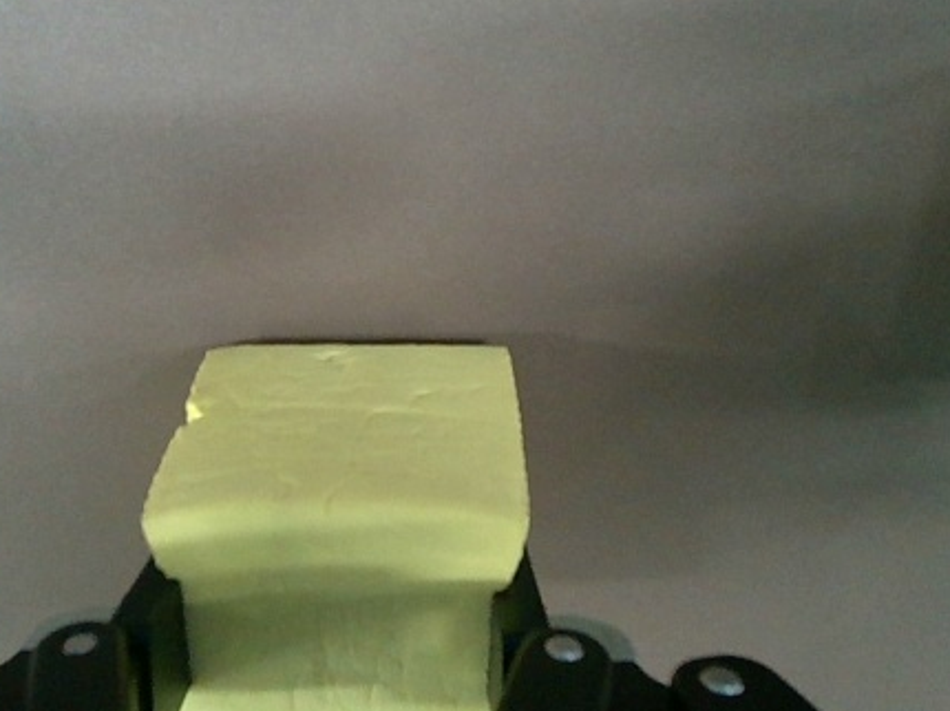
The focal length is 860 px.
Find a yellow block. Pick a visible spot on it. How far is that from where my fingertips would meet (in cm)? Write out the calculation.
Where the fingertips would meet: at (344, 600), depth ≈ 16.4 cm
Yellow block: at (339, 500), depth ≈ 13.0 cm
Ahead = object depth - fingertip depth = 13.0 - 16.4 = -3.4 cm
Right of the fingertips ≈ 0.1 cm
Down from the fingertips ≈ -2.8 cm
Straight-line distance = √(ahead² + right² + down²) = √((-3.4)² + 0.1² + (-2.8)²) = 4.4 cm
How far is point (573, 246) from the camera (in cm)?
18.0
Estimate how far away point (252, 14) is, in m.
0.16
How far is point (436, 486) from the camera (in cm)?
13.3
